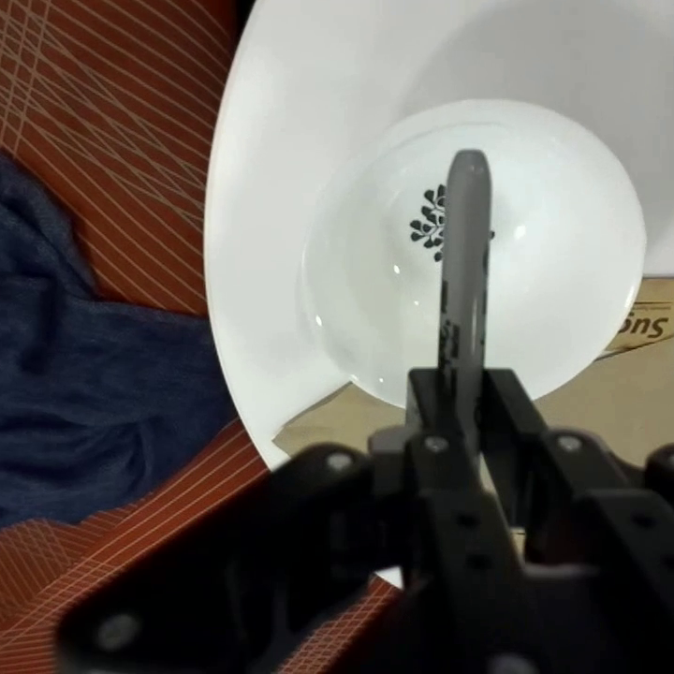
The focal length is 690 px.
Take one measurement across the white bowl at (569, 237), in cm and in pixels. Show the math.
Real size ≈ 14.4 cm
Opposite edges: (303, 262), (644, 238)
Size in pixels = √((644 - 303)² + (262 - 238)²) = 342 px
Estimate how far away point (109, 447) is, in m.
0.737
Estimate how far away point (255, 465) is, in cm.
79.2
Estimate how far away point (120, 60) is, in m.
0.586
